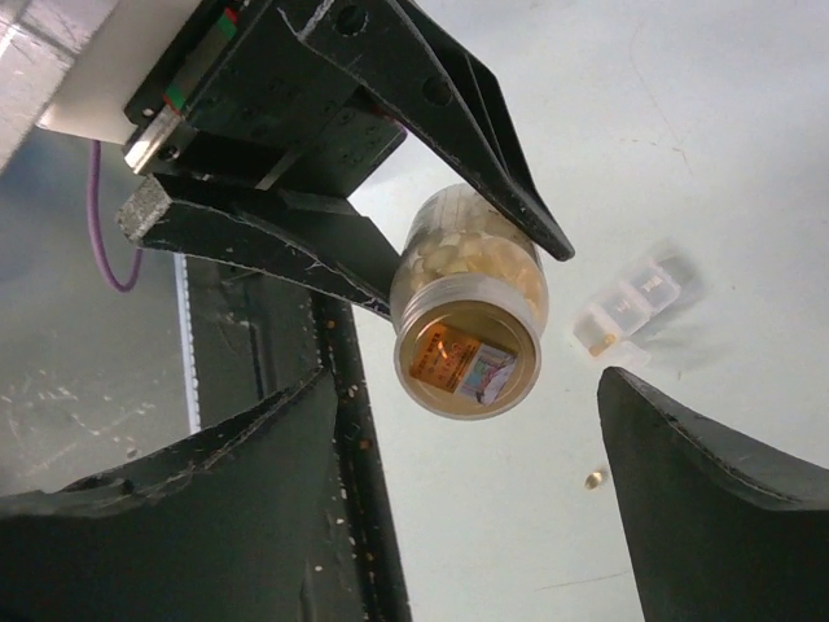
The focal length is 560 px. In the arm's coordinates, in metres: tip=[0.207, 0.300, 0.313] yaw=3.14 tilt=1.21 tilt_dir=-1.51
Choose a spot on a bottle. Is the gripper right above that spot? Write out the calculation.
Bottle: pixel (469, 285)
Going straight down, the gripper lands at: (467, 379)
Gap right in the picture ≈ 0.002 m
Gap up in the picture ≈ 0.024 m
Picture right, in the arm's axes = (cos(yaw), sin(yaw)) = (cos(3.14), sin(3.14)) = (-1.000, 0.002)
Picture up, in the arm's axes = (-sin(yaw), cos(yaw)) = (-0.002, -1.000)
Move = gap right × picture right + gap up × picture up = 0.002 × (-1.000, 0.002) + 0.024 × (-0.002, -1.000) = (-0.002, -0.024) m
Goal = tip + move = (0.207, 0.300) + (-0.002, -0.024) = (0.205, 0.276) m
Distance to move = √((-0.002)² + (-0.024)²) = 0.024 m
Lined up (within 0.02 m)? 0.024 ≥ 0.02, so no
